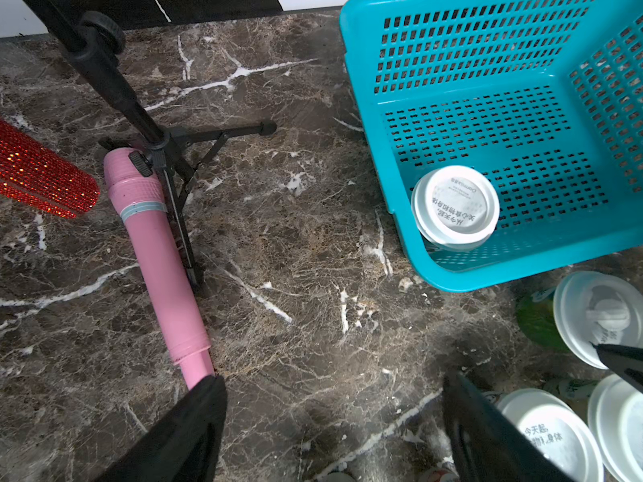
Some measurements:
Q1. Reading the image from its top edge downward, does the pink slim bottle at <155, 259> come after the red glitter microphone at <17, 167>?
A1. yes

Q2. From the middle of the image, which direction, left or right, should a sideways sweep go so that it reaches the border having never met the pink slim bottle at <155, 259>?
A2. right

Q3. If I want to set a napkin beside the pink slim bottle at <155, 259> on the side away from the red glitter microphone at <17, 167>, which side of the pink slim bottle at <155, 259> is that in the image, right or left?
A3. right

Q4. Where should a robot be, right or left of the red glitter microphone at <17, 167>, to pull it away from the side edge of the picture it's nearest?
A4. right

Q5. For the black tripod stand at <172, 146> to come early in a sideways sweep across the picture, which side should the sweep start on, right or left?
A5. left

